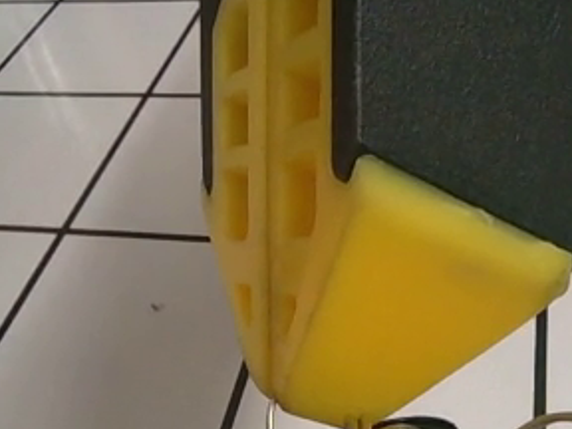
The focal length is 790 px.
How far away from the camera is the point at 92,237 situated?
0.341 meters

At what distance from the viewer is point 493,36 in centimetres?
8.9

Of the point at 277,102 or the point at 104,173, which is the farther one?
the point at 104,173

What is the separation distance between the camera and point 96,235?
0.341 meters

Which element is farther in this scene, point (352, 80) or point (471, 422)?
point (471, 422)

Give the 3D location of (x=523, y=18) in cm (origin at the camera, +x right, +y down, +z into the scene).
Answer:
(2.8, -2.3, 9.1)

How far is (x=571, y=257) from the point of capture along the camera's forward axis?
9.3cm

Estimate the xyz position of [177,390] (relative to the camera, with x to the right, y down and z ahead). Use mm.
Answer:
(-37, 61, 275)

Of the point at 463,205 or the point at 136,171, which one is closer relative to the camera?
the point at 463,205

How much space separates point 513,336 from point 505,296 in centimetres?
18.3

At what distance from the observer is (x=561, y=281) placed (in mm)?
93

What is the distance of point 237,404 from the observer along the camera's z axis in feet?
0.873

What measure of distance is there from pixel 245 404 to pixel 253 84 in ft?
0.582

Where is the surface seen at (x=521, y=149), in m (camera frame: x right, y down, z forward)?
(0.028, -0.008, 0.090)

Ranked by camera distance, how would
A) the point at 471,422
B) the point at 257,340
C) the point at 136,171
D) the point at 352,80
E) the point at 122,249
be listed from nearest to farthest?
the point at 352,80 → the point at 257,340 → the point at 471,422 → the point at 122,249 → the point at 136,171

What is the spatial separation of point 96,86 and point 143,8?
81 millimetres

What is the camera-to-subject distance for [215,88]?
4.79 inches

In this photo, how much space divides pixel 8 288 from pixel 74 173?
0.071m

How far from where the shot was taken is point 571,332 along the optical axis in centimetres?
26.2

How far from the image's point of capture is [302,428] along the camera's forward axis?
255 mm

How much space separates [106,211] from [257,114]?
25.6cm

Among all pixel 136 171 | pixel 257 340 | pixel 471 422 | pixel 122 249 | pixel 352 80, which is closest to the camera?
pixel 352 80
